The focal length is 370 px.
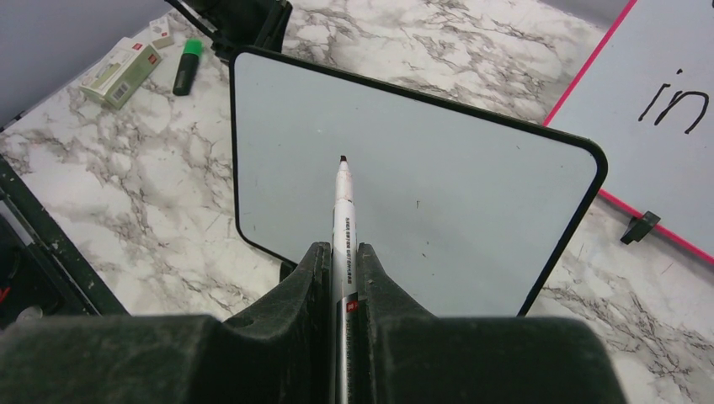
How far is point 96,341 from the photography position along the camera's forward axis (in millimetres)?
32

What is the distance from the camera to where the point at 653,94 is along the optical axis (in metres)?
0.349

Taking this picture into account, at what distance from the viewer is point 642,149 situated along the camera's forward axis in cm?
36.2

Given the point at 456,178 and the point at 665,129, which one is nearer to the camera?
the point at 456,178

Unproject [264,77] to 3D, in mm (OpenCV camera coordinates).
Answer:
(-78, -105, 303)

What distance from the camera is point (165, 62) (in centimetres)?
58.8

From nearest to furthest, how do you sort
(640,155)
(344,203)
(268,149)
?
(344,203) < (268,149) < (640,155)

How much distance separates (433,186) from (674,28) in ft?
0.925

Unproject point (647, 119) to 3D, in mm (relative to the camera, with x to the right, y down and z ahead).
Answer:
(284, -84, 355)

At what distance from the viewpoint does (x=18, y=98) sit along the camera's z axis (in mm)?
591

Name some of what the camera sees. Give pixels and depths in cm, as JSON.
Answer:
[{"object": "green marker", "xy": [187, 66], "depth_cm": 55.9}, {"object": "white marker", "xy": [343, 215], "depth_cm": 15.2}, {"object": "small box", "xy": [122, 71], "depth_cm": 53.9}]

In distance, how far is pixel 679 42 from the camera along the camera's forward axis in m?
0.331

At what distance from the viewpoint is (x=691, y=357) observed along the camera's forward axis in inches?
13.22

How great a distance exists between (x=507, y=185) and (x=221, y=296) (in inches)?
12.73

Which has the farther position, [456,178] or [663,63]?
[663,63]

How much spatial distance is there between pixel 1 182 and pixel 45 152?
0.068 metres

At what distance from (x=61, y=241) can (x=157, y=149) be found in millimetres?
167

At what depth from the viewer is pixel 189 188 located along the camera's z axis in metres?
0.477
